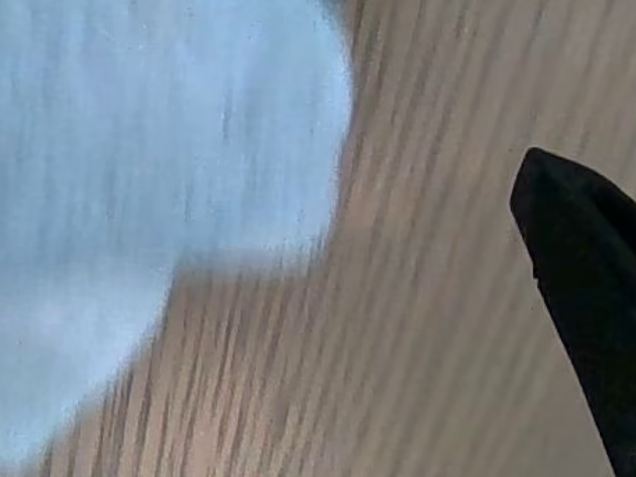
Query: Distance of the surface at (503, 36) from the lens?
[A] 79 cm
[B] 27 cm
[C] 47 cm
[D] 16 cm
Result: D
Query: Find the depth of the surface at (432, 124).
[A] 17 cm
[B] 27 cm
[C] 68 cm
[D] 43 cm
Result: A
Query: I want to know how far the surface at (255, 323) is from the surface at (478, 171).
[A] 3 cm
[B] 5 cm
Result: B
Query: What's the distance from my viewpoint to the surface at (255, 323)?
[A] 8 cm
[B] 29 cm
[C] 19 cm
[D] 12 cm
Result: C
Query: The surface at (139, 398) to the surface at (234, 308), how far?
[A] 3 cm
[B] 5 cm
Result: A
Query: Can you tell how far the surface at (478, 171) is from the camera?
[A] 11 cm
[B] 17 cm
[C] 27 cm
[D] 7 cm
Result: B
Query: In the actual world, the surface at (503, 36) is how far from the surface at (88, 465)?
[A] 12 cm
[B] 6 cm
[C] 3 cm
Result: A
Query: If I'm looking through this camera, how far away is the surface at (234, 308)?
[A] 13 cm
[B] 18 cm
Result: B
